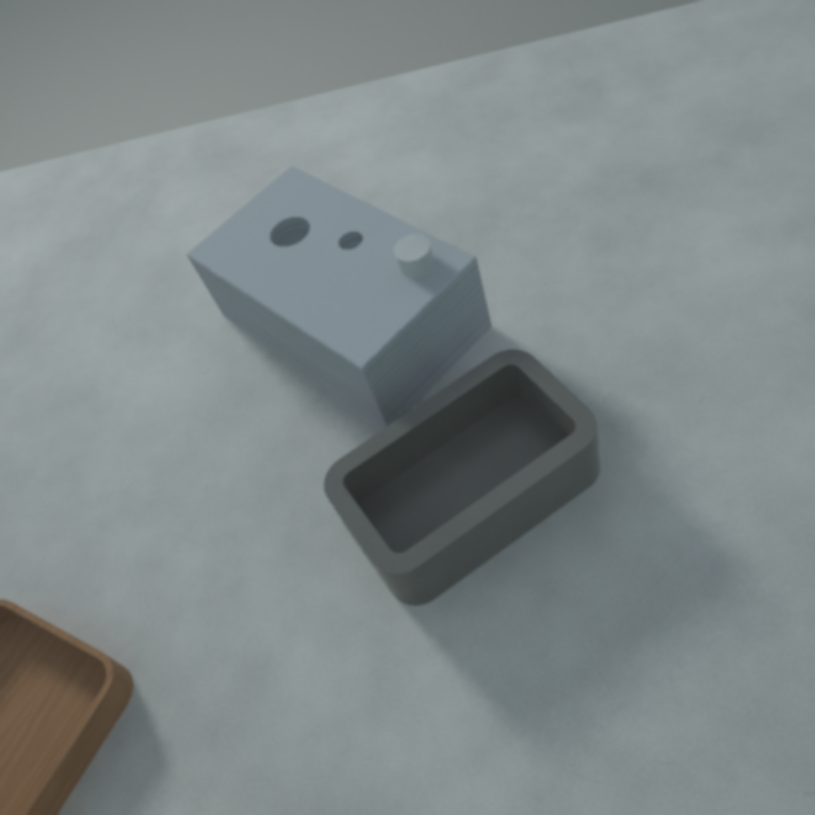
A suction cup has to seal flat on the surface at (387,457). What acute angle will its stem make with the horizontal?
0°
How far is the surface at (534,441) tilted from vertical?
90°
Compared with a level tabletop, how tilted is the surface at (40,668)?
0°
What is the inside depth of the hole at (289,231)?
0.3 inches
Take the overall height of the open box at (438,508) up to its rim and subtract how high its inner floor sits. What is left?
0.8 inches
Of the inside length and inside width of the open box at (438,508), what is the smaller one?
1.5 inches
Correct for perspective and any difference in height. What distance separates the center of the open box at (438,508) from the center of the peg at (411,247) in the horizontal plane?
3.1 inches
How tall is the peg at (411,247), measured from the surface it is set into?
0.4 inches
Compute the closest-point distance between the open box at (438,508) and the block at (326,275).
0.7 inches
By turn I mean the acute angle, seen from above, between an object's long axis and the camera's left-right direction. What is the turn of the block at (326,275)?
43°
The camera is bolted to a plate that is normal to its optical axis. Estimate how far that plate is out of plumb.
53°
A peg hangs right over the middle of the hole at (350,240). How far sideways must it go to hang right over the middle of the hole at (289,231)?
1.1 inches
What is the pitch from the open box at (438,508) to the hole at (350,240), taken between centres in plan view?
4.1 inches
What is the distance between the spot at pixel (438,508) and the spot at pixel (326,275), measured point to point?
4.0 inches
